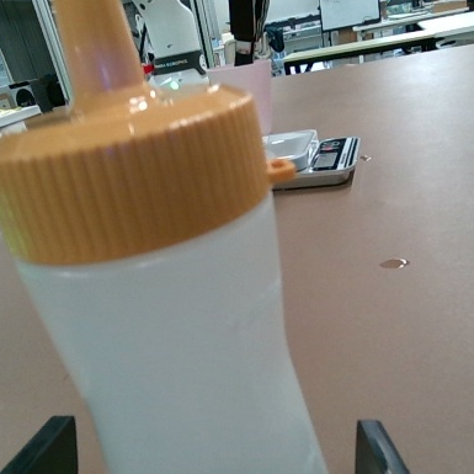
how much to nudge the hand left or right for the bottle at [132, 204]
0.7 cm left
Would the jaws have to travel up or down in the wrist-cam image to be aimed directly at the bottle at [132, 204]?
up
